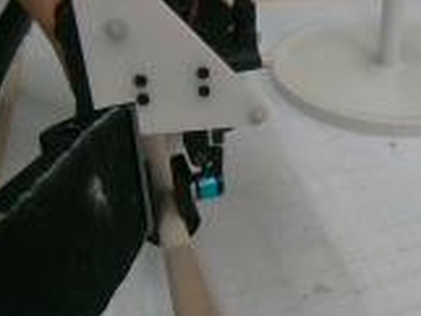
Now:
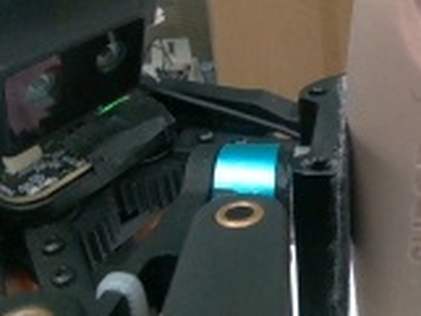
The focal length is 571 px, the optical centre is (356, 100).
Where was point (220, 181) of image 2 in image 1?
out of view
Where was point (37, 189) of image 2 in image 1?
out of view
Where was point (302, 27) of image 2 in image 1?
out of view
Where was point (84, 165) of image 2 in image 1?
out of view
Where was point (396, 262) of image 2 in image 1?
out of view
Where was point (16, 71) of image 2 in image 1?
out of view
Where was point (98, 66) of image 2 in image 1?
out of view
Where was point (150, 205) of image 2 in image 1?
out of view
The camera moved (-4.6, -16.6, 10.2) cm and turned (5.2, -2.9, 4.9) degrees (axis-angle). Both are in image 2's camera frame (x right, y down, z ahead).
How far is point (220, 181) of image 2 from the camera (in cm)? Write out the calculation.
Same point in image 1: out of view, so can't triangulate
Estimated depth ≈ 8.0 cm
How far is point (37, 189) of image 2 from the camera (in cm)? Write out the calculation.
Same point in image 1: out of view, so can't triangulate
Estimated depth ≈ 14.3 cm
